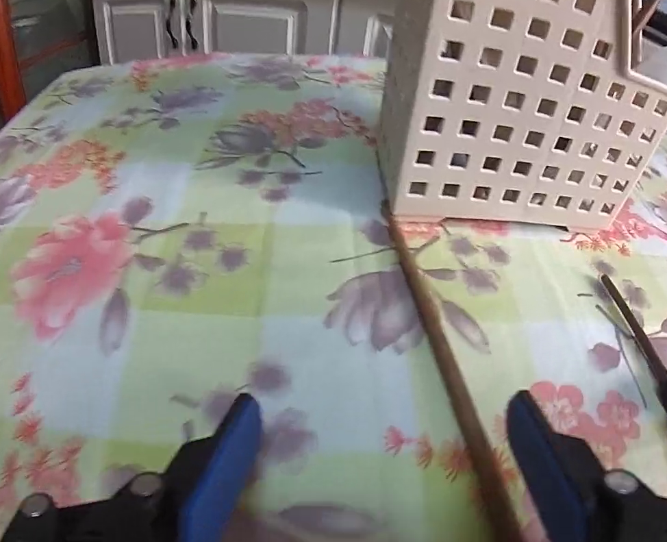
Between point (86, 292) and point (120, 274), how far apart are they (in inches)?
0.77

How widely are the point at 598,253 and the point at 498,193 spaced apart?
8.0cm

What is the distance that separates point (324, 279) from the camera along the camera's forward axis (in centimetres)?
18.9

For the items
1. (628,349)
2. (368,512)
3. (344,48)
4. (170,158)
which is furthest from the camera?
(344,48)

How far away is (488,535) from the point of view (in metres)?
0.115

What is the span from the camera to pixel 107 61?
97.7cm

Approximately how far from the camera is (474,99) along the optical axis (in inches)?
6.68

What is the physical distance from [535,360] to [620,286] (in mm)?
89

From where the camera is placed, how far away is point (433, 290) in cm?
18.9

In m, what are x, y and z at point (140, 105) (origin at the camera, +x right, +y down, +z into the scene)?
(-0.165, -0.139, 0.310)

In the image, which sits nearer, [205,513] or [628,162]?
[205,513]

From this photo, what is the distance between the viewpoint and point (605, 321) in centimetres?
18.2

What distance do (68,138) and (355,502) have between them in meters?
0.324

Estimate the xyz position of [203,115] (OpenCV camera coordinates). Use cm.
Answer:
(-10.0, -11.7, 29.5)

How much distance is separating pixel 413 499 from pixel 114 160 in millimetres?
264

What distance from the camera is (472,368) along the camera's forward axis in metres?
0.161

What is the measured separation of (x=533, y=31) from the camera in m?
0.140

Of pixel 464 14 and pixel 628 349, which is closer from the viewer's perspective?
pixel 464 14

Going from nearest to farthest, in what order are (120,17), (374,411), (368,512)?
(368,512) → (374,411) → (120,17)

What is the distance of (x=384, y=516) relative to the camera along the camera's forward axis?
0.396ft

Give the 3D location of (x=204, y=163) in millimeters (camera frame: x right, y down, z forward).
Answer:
(-81, -67, 249)

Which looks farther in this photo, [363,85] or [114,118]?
[363,85]

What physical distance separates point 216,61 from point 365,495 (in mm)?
403
